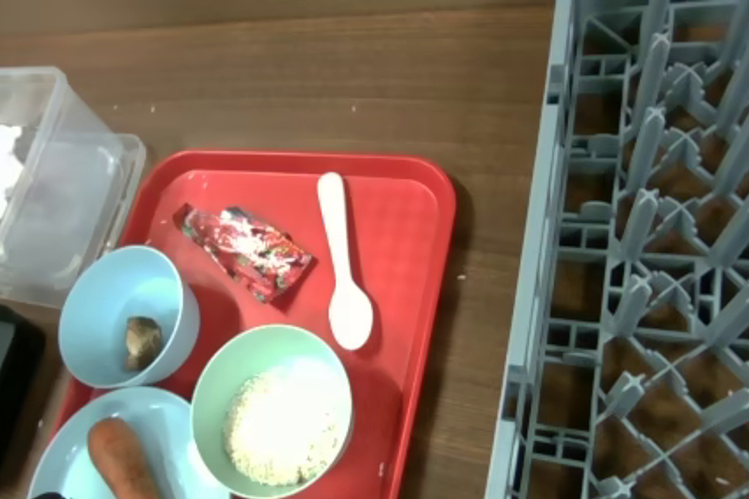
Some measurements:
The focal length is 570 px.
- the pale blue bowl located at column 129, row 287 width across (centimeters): 12
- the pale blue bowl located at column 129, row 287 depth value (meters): 0.48
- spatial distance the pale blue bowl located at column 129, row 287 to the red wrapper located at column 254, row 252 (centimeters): 11
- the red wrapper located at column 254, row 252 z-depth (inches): 19
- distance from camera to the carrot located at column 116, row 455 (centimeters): 42
